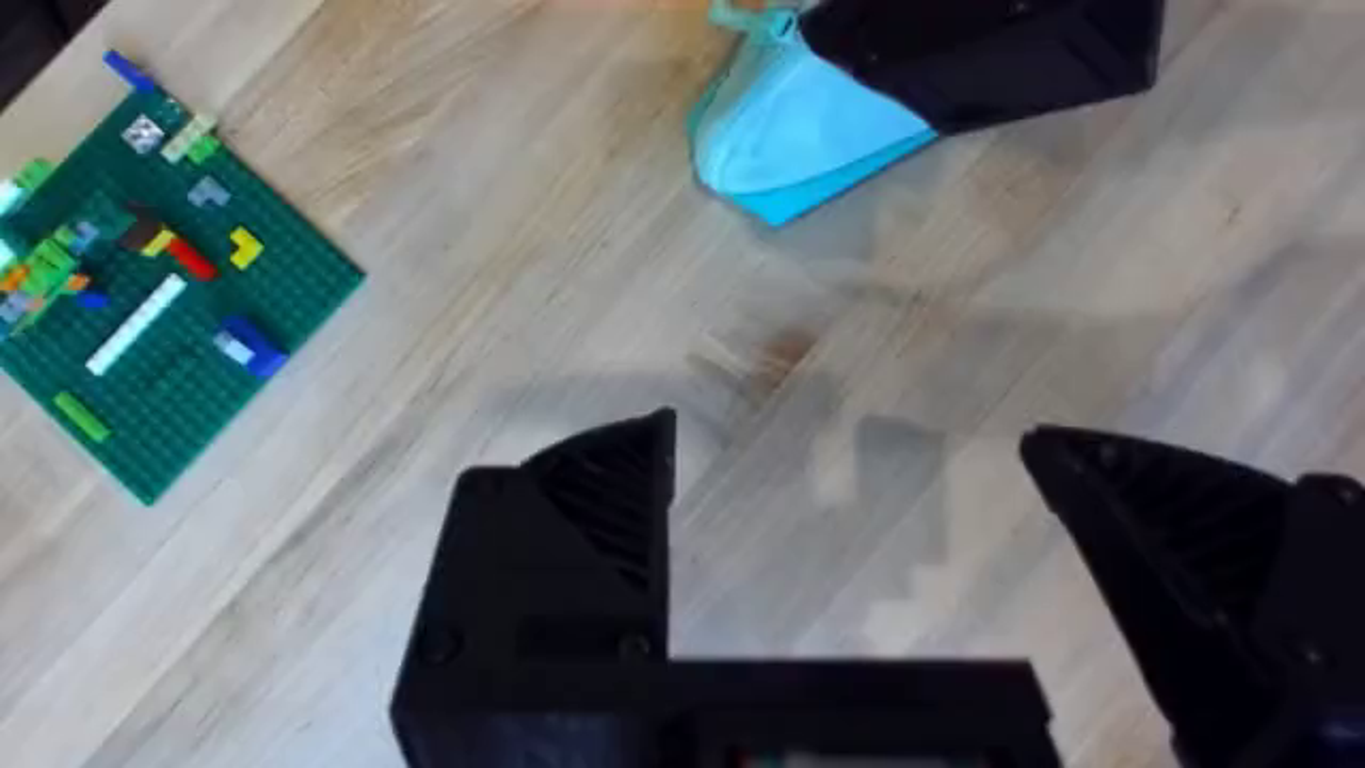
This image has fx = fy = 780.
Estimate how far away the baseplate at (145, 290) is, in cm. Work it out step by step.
Real size ≈ 15.9 cm
Edge pixels: (39, 402), (255, 175)
Apparent size = sqrt((255 - 39)^2 + (402 - 175)^2) = 313 px
Depth = focal length * real size / apparent size = 780 * 15.9 / 313 = 39.6 cm
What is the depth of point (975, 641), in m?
0.384
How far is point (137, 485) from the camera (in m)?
0.393
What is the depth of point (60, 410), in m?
0.396
